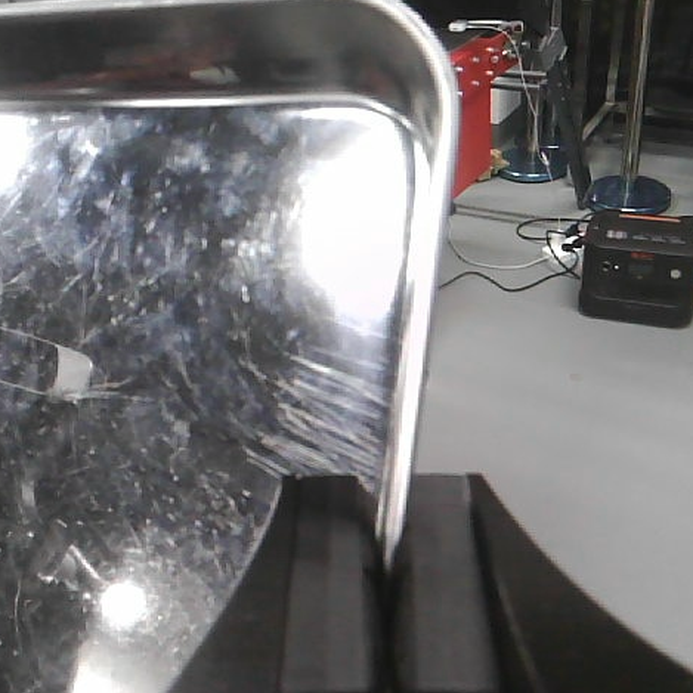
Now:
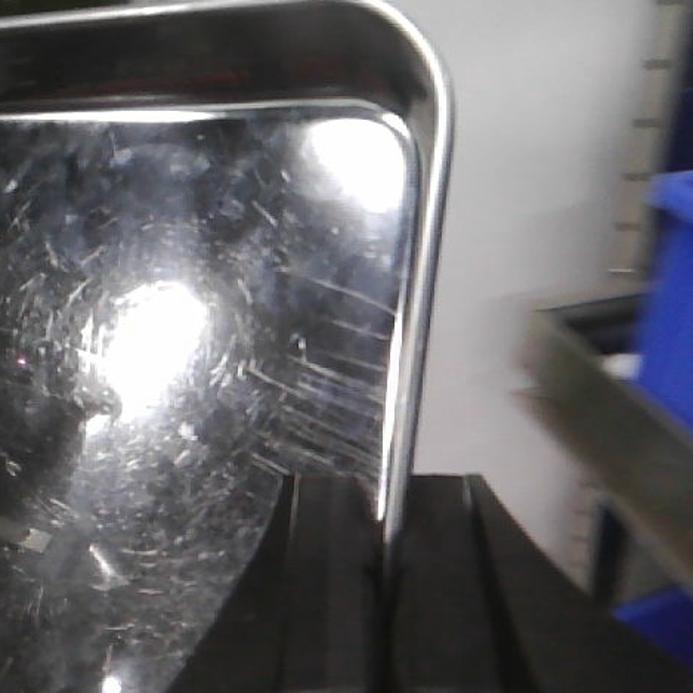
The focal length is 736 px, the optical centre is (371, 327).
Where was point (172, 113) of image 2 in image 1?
[169, 99]
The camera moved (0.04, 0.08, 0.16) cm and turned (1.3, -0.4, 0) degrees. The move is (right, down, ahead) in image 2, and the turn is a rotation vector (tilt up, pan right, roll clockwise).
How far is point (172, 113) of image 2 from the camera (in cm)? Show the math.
Same point in image 1: (169, 99)
Lens distortion: small
With the camera's turn undone = (169, 99) rotated by (-1.3, 0.4, 0) degrees = (176, 118)
Shift in y = 118 - 113 = 5 px, too small to triangulate
Depth ≈ 17.1 cm
